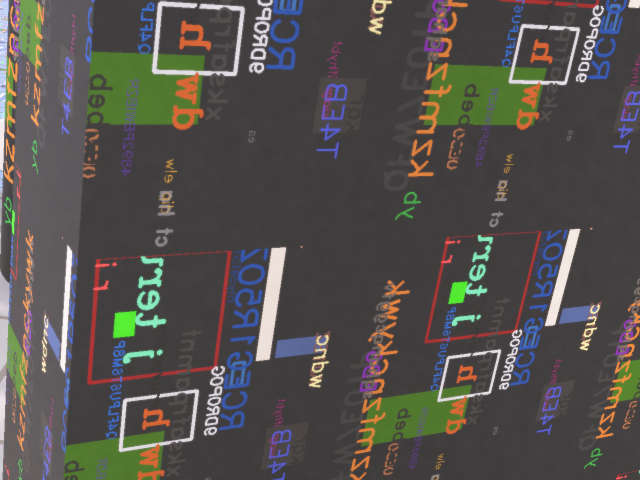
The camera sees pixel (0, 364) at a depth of 363 millimetres.
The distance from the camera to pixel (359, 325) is 224 millimetres.
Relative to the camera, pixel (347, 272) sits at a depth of 217 millimetres.
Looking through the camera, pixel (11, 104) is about 384 millimetres away.
